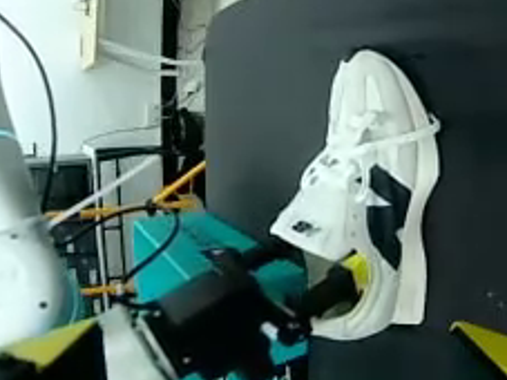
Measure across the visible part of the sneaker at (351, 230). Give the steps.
Real size ≈ 27.5 cm
Opposite edges: (340, 339), (370, 52)
Size in pixels = √((370 - 340)² + (339 - 52)²) = 289 px
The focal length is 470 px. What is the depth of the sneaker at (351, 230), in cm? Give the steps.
Depth = focal length · real size / size in pixels = 470 · 27.5 / 289 = 44.7 cm
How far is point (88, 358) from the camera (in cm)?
9.3
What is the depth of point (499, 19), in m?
0.350
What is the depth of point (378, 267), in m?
0.415
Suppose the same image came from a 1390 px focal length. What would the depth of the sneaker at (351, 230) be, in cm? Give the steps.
Depth = focal length · real size / size in pixels = 1390 · 27.5 / 289 = 132.3 cm
